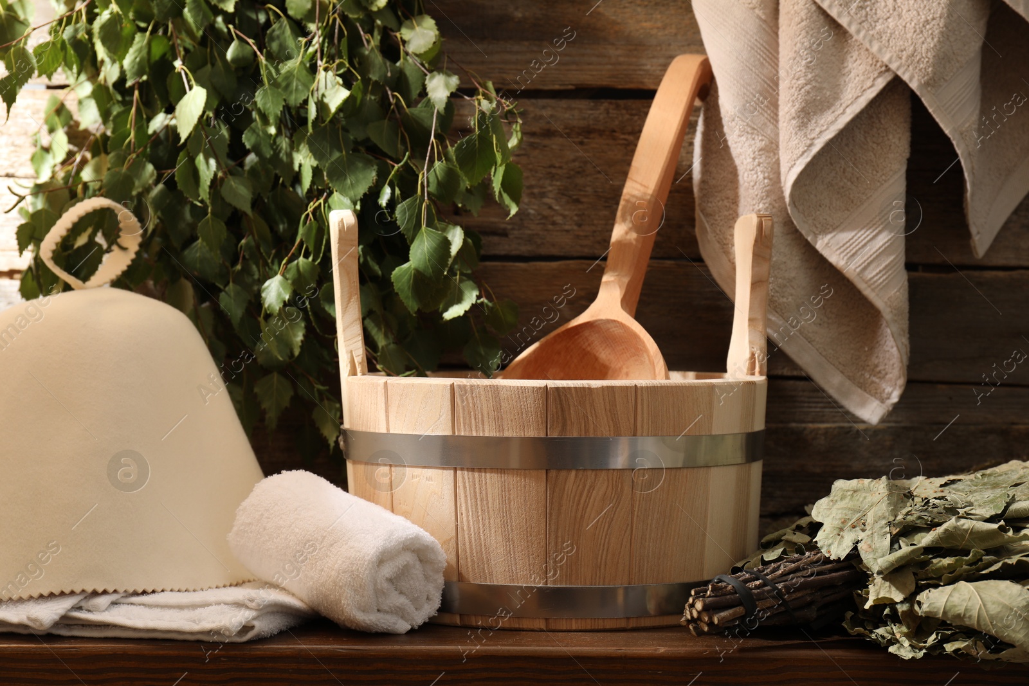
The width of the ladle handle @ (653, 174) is 3.1 cm.
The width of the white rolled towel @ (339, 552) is 6.7 cm.
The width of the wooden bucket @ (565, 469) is 23.7 cm.
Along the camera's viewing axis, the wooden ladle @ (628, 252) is 80.9 cm out.
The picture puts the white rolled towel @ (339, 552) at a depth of 62.5 cm.
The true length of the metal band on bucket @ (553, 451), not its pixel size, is 23.9 cm.
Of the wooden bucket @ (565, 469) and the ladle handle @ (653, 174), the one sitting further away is the ladle handle.
